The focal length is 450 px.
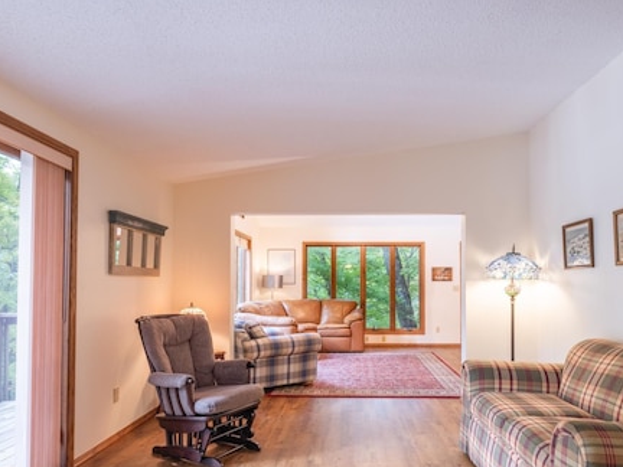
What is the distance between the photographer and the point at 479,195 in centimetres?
445

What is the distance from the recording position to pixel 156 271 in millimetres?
4308

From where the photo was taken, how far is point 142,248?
3.97m

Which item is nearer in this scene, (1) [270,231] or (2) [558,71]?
(2) [558,71]

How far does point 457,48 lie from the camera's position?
254 cm

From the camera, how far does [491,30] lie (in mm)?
2383

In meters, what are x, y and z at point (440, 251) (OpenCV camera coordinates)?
(2.49, 0.36, 8.44)

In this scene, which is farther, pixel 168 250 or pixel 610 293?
pixel 168 250

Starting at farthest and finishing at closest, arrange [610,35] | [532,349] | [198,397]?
[532,349] → [198,397] → [610,35]

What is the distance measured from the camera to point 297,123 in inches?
139

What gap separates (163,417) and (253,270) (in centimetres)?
554

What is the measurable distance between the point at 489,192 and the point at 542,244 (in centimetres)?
76

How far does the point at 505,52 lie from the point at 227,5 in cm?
161

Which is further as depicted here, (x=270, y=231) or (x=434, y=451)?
(x=270, y=231)

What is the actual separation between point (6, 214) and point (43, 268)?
1.18 ft

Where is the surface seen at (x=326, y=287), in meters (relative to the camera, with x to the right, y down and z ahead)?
(0.31, 1.07, 8.63)

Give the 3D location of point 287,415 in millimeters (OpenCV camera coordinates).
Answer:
(-214, 1669, 3955)

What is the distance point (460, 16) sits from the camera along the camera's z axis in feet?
7.33

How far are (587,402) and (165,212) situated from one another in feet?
12.9

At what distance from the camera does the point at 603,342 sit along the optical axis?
263 centimetres

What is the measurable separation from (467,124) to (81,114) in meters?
2.98

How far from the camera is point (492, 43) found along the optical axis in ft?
8.28

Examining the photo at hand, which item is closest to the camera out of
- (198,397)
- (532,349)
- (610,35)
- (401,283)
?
(610,35)
